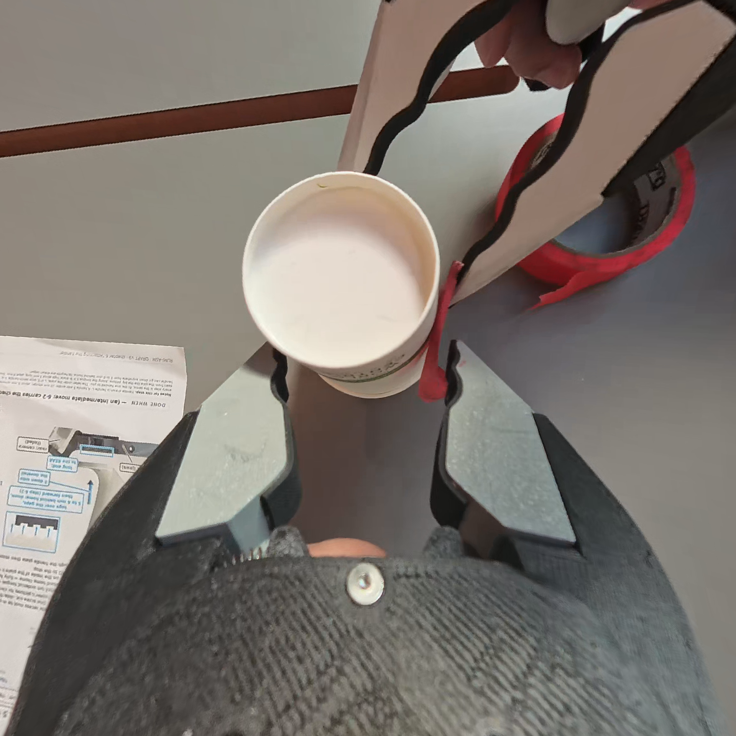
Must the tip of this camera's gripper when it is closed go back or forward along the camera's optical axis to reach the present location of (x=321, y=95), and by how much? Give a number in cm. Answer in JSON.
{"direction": "forward", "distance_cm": 6.3}

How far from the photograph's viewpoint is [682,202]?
0.541 feet

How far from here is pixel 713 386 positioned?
182 millimetres

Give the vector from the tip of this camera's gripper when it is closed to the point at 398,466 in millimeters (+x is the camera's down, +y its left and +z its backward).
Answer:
(78, -20, -45)

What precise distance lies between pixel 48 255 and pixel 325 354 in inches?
10.64

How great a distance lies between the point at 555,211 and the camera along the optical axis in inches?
4.06

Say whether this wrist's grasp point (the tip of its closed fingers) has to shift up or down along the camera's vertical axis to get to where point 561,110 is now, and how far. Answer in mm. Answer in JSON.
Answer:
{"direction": "up", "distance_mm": 151}

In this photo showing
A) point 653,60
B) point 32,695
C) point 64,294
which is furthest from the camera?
point 64,294

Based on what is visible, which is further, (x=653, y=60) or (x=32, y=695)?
(x=653, y=60)

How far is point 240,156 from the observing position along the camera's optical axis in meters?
0.218

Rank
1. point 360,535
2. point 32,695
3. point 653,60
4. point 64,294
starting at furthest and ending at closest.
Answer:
1. point 64,294
2. point 360,535
3. point 653,60
4. point 32,695

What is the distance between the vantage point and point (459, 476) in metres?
0.071

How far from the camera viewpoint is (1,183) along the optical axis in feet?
0.770

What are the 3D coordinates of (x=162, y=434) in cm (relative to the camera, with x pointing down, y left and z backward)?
(4.6, 14.1, -21.3)

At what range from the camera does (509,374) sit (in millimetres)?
194

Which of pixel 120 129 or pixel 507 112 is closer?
pixel 507 112

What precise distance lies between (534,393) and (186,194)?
10.75 inches

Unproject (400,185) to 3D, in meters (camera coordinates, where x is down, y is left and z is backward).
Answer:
(-0.122, -0.022, -0.207)

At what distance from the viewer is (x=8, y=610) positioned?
216 millimetres

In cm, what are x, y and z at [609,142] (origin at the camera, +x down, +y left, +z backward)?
(-6.7, -7.1, -9.1)

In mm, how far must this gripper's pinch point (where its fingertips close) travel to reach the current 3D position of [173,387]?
151

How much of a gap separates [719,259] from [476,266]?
0.185 metres

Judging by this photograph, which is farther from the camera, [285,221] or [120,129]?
[120,129]

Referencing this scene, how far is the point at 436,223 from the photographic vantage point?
20.3 centimetres

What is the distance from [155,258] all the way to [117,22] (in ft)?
0.614

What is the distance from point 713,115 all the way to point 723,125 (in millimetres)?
184

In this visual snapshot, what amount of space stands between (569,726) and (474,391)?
0.070m
